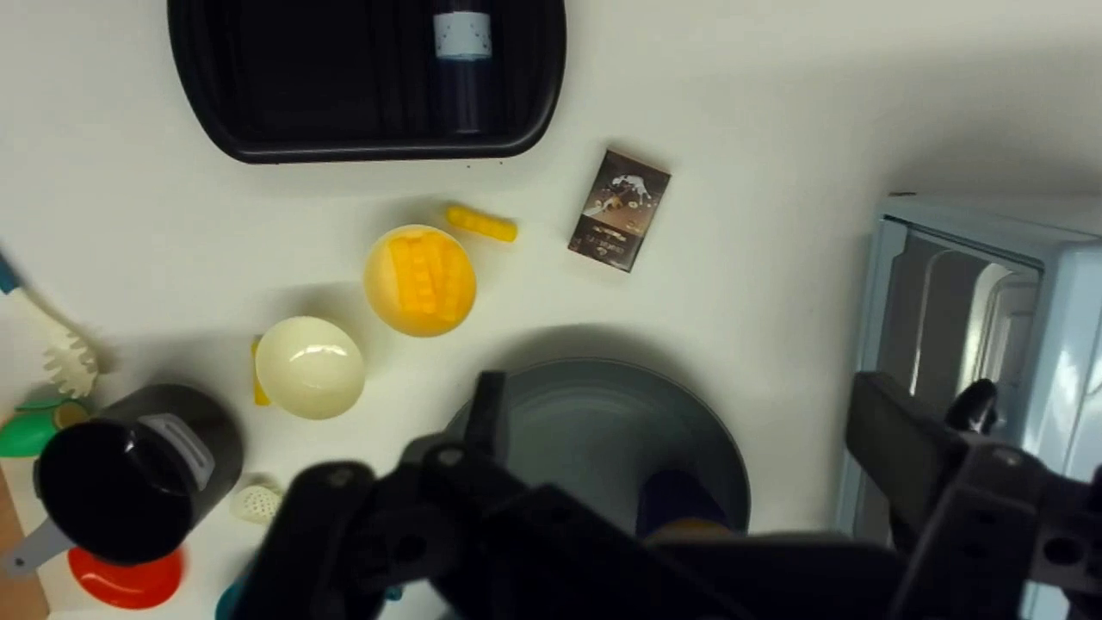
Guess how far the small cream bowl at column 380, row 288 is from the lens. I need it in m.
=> It's about 0.445 meters away.
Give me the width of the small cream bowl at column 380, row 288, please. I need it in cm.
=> It's about 7.8 centimeters across.
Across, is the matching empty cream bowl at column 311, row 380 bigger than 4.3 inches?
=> no
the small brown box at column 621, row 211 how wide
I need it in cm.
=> About 4.8 centimeters, judging by the image.
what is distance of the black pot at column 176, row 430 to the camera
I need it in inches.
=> Roughly 17.1 inches from the viewpoint.
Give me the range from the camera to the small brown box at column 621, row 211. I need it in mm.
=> About 438 millimeters.
